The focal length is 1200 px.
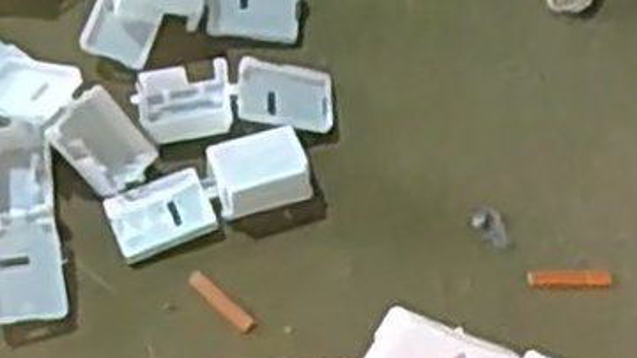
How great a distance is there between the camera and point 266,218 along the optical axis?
1.069 ft

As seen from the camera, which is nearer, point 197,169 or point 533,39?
point 197,169

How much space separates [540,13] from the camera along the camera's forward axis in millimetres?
364

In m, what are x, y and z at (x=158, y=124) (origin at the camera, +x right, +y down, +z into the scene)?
(-0.046, -0.015, 0.340)

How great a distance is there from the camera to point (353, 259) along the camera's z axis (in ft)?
1.05

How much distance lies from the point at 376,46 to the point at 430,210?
0.187 feet

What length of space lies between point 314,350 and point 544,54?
0.12 metres

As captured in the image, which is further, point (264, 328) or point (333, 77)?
point (333, 77)

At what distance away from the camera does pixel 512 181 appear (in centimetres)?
33.6

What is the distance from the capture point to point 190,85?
0.34 m

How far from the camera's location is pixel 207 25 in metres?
0.35

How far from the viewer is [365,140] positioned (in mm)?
340

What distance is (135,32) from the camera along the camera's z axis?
0.35m

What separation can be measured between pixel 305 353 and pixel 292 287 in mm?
18

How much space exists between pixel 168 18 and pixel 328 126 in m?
0.06

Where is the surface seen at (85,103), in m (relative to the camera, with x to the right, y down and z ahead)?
(-0.063, -0.020, 0.323)

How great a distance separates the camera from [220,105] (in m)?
0.34

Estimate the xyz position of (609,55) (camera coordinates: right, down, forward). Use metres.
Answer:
(0.087, -0.037, 0.357)

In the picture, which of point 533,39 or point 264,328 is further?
point 533,39

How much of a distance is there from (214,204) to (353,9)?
8.1cm

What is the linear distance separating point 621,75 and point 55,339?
0.18 metres
